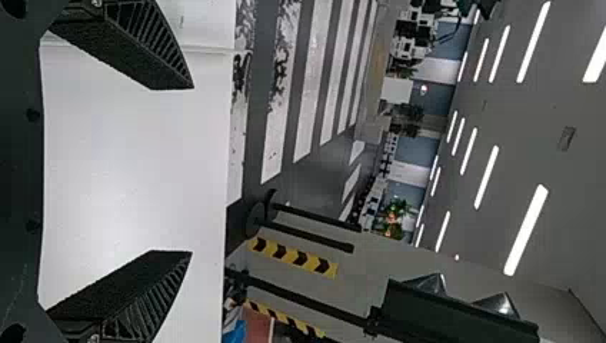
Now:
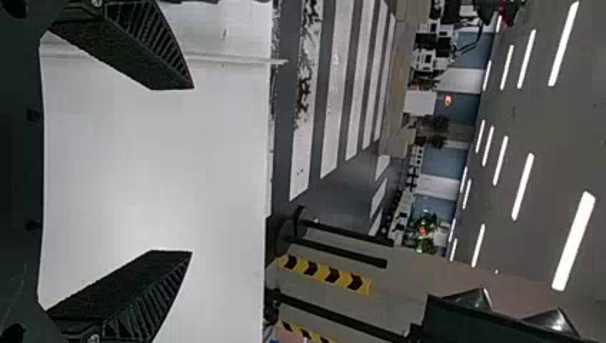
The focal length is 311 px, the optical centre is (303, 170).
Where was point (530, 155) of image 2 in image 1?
[496, 147]
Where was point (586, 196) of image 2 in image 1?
[540, 189]
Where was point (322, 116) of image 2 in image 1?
[297, 100]
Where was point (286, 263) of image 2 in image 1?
[255, 246]
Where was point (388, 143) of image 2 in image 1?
[363, 129]
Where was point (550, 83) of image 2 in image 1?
[519, 80]
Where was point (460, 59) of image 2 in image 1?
[438, 49]
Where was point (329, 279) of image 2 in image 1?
[297, 262]
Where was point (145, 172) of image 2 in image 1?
[90, 164]
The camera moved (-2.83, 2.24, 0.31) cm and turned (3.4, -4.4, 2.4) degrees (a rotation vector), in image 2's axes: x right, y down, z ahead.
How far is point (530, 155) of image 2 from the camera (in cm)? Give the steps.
Same point in image 1: (496, 147)
Lens distortion: small
With the camera's turn undone = (496, 147) rotated by (-3.4, 4.4, -2.4) degrees = (529, 156)
Shift in x = 529 − 530 = -1 px, too small to triangulate
Depth ≈ 533.3 cm
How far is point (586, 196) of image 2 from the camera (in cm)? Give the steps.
Same point in image 1: (540, 189)
Lens distortion: small
With the camera's turn undone = (540, 189) rotated by (-3.4, 4.4, -2.4) degrees = (582, 198)
Shift in x = 582 − 586 = -4 px, too small to triangulate
Depth ≈ 329.9 cm
